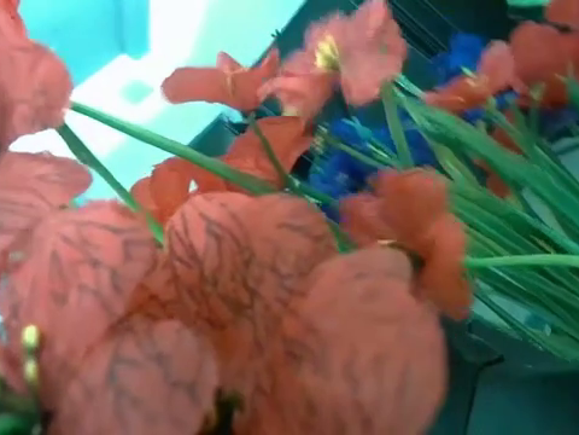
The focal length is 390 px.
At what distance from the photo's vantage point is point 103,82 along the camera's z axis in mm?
3084

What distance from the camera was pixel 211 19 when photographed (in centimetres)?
265.2

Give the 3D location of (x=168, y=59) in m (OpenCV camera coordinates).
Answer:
(-0.971, -1.257, 3.066)

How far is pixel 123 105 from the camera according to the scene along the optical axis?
305.3cm

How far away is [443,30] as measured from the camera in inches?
93.92

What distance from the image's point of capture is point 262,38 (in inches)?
96.06

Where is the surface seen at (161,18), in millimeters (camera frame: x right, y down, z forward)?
(-992, -1527, 2946)

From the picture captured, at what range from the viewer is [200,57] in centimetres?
281.9

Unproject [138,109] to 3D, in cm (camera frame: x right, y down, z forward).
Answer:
(-121.7, -86.6, 307.0)

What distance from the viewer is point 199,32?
2751 mm

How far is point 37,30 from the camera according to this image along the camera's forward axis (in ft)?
7.75

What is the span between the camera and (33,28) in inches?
91.52
